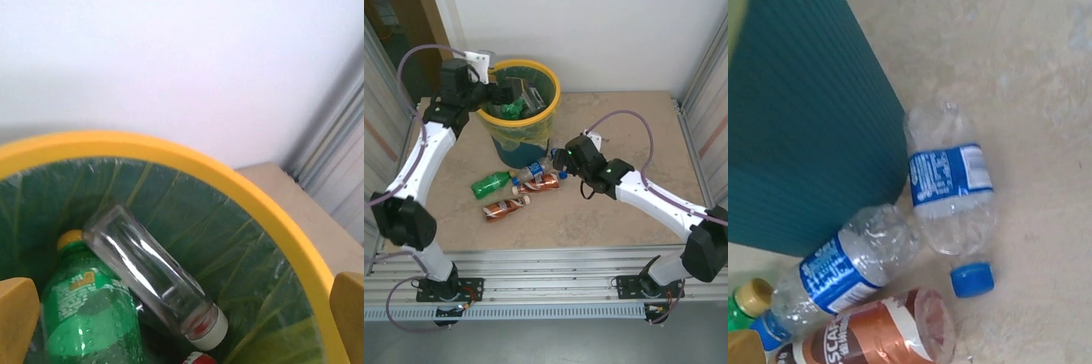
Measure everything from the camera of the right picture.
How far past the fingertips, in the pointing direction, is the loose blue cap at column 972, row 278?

14.4 centimeters

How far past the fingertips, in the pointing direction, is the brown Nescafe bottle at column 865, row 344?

10.2 centimeters

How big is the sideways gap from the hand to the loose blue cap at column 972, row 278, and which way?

2.0 centimeters right

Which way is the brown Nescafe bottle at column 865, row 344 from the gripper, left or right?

left

